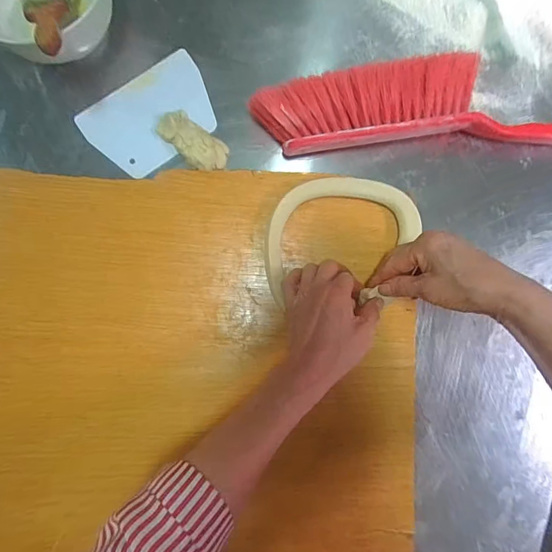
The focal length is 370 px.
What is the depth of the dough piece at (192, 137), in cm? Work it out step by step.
Edges: (159, 117), (225, 167)
Real size ≈ 9.4 cm
Size in pixels = sqrt((225 - 159)^2 + (167 - 117)^2) = 83 px
Distance from the camera = focal length * real size / size in pixels = 370 * 9.4 / 83 = 41.9 cm
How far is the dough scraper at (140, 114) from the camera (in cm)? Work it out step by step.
Edges: (88, 142), (199, 71)
Real size ≈ 15.4 cm
Size in pixels = sqrt((199 - 88)^2 + (142 - 71)^2) = 132 px
Distance from the camera = focal length * real size / size in pixels = 370 * 15.4 / 132 = 43.2 cm
